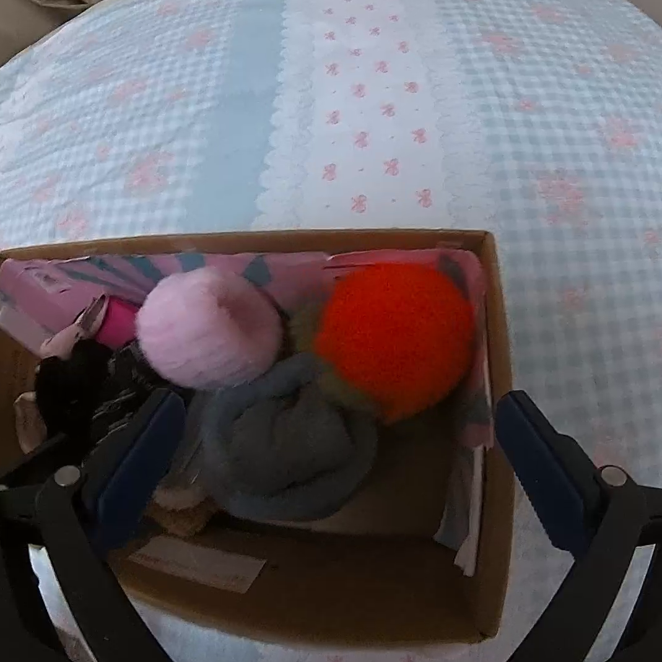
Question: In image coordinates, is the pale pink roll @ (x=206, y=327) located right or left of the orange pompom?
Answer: left

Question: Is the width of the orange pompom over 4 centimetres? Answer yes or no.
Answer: yes

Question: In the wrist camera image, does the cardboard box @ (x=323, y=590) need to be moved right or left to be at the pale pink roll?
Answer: left

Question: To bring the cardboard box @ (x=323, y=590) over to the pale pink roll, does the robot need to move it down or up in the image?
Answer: up

